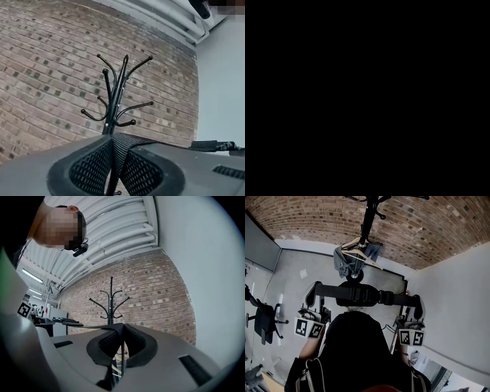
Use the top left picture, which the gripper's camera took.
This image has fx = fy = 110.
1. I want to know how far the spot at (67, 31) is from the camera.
786 mm
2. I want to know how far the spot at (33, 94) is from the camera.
622 mm
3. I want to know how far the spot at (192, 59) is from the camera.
1279 mm
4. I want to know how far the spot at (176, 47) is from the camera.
1225 mm
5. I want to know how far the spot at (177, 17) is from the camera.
925 mm
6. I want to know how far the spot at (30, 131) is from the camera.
581 mm
